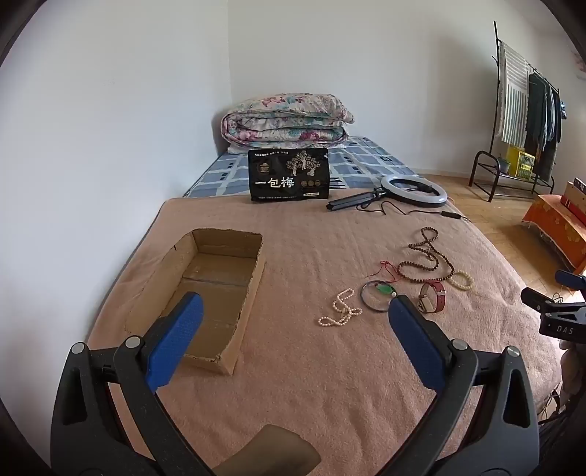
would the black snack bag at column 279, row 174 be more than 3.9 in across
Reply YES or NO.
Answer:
YES.
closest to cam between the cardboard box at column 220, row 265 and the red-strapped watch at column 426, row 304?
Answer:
The red-strapped watch.
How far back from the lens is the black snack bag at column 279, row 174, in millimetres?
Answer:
638 mm.
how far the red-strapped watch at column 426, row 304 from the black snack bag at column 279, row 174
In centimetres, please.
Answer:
50.4 cm.
